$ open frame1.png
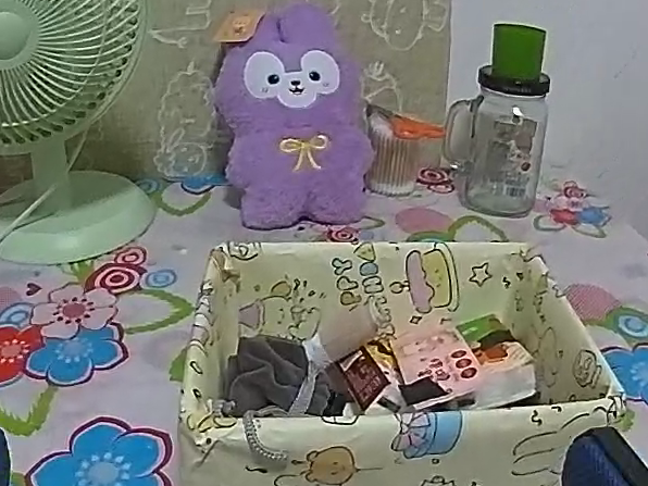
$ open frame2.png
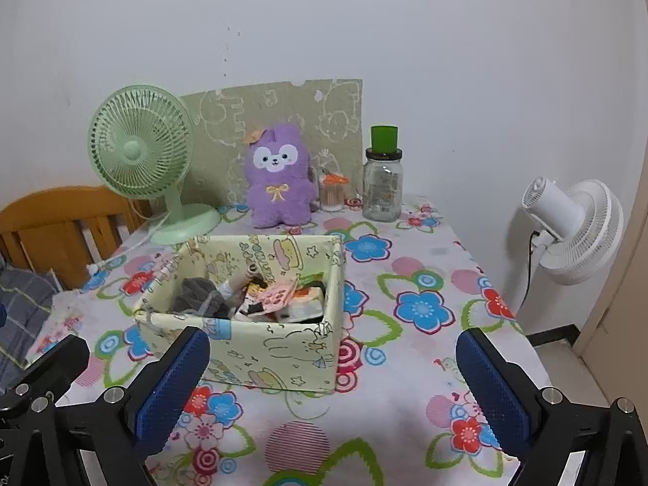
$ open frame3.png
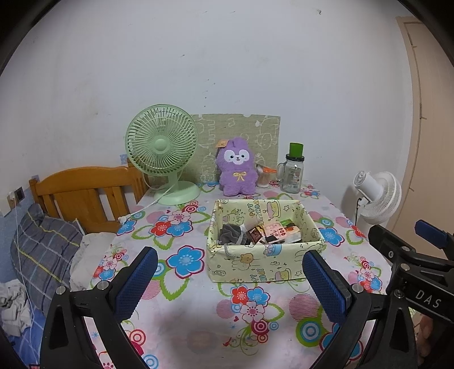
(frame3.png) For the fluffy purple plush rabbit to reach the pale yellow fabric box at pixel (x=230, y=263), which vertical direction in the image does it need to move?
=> Down
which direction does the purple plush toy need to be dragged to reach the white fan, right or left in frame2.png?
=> Right
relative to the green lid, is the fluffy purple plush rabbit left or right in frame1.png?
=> Left
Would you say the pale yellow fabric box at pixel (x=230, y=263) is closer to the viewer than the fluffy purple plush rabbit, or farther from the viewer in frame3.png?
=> Closer
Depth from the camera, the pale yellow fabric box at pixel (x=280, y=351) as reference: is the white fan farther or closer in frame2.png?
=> Farther
